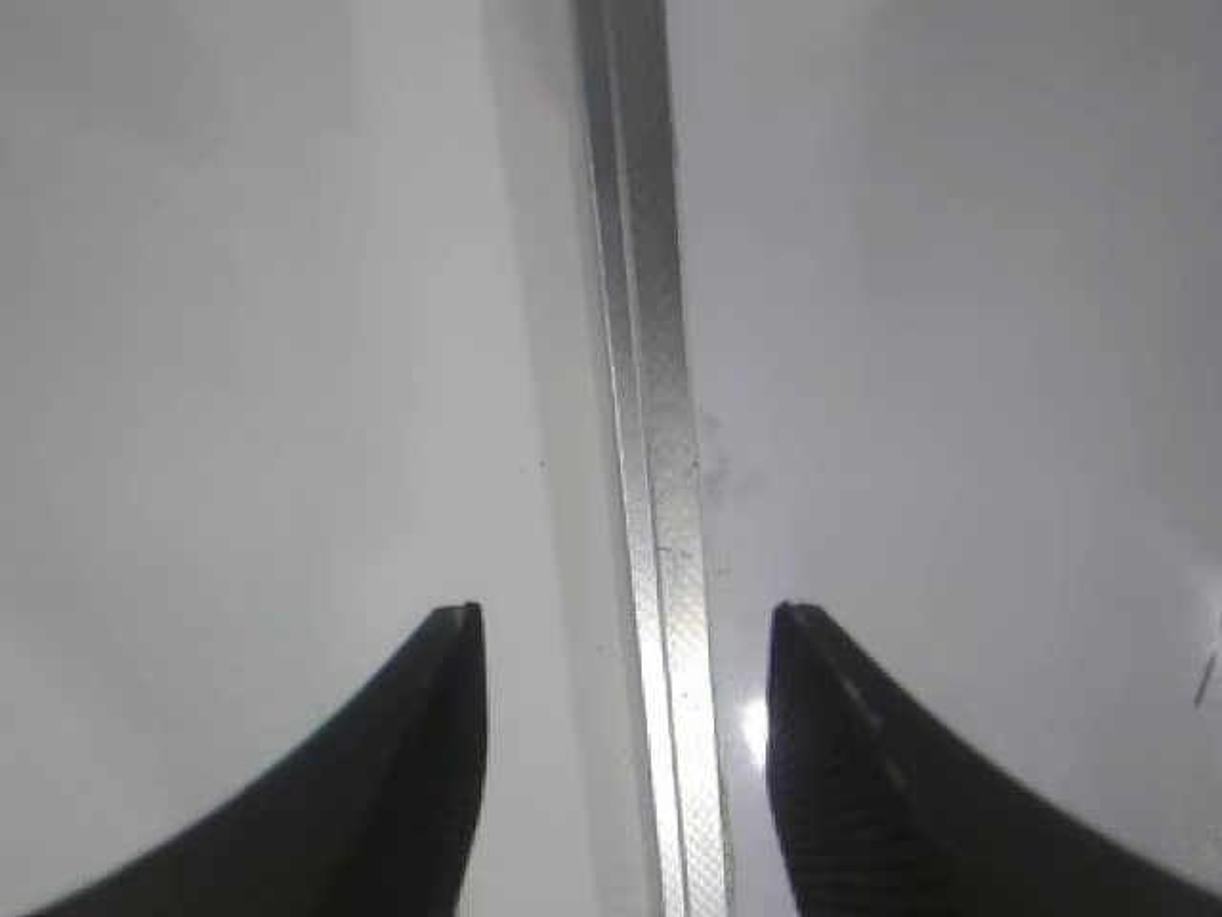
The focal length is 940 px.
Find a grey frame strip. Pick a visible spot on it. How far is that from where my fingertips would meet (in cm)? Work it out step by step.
Where the fingertips would meet: pixel (632, 704), depth ~ 12.0 cm
Grey frame strip: pixel (625, 65), depth ~ 16.9 cm
Forward = object depth - fingertip depth = 16.9 - 12.0 = 4.9 cm
Right of the fingertips ~ 0.0 cm
Down from the fingertips ~ -10.0 cm
Distance = sqrt(forward**2 + right**2 + down**2) = sqrt(4.9**2 + 0.0**2 + (-10.0)**2) = 11.1 cm
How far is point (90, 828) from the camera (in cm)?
21.9
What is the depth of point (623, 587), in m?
0.21
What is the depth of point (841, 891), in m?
0.09
